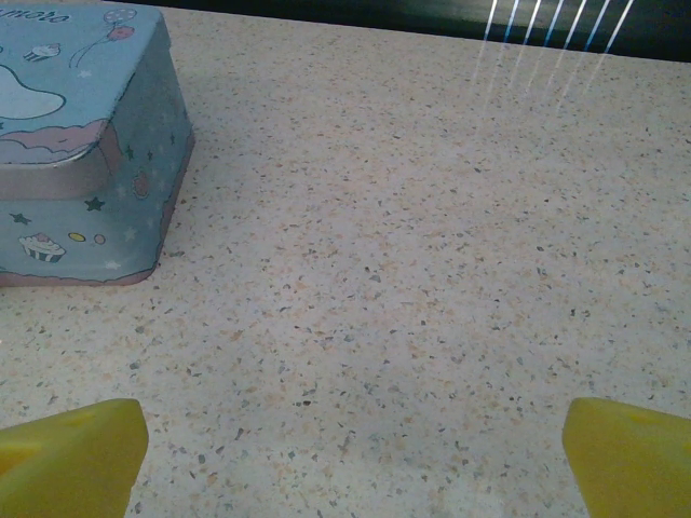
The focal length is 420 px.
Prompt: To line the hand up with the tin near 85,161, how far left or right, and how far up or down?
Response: Left: 9.5 centimetres; up: 3.9 centimetres

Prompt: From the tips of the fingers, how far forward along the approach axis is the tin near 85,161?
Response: 8.2 centimetres

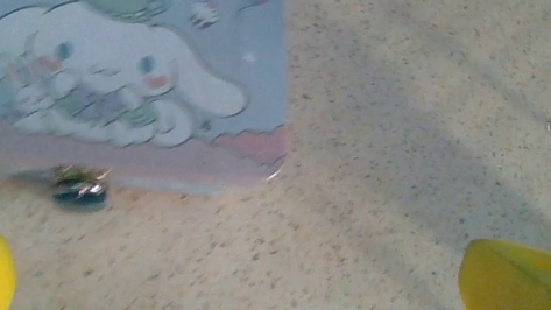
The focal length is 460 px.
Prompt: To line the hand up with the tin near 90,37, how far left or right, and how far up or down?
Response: Left: 6.3 centimetres; up: 0.6 centimetres

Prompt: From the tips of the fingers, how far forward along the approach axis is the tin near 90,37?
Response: 11.6 centimetres

